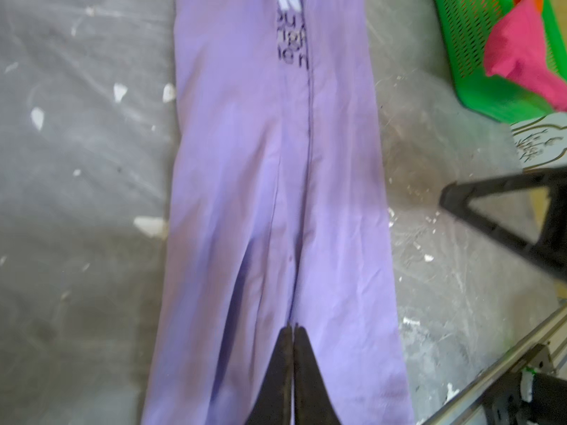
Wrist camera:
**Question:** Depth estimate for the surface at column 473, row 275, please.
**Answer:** About 31.7 cm

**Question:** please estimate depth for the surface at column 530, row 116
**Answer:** About 41.1 cm

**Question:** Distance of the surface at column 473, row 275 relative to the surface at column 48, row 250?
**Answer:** About 42.9 cm

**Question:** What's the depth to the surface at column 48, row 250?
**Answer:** About 12.7 cm

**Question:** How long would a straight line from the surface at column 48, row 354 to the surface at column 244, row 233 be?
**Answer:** About 11.1 cm

